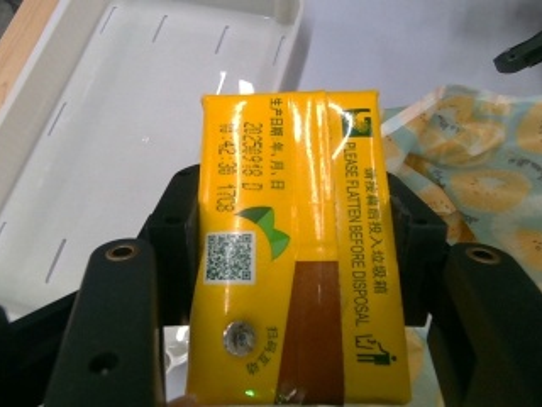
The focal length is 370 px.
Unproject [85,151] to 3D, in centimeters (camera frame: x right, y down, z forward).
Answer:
(-15.9, -4.4, 30.6)

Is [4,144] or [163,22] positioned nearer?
[4,144]

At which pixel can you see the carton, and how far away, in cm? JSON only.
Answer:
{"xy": [297, 255], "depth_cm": 8.7}

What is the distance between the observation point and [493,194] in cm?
22.9

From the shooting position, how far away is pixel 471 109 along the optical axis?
0.829ft

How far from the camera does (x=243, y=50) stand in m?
0.338

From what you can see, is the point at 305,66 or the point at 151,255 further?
the point at 305,66

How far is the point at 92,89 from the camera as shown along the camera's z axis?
32.6 cm

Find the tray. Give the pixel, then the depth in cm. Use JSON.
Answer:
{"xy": [110, 128], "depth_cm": 31.3}

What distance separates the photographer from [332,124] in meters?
0.097

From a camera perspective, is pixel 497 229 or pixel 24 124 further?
pixel 24 124

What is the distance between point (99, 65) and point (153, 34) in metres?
0.059

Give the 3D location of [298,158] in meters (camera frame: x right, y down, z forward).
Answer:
(0.007, -0.011, 0.094)

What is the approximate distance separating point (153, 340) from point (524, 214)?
0.238 metres

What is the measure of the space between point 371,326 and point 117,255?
5.7 centimetres

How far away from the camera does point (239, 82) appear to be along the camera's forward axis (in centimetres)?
32.6

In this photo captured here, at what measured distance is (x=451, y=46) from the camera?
0.337 metres

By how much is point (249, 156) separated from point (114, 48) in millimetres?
315

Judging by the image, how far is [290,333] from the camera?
0.081 metres
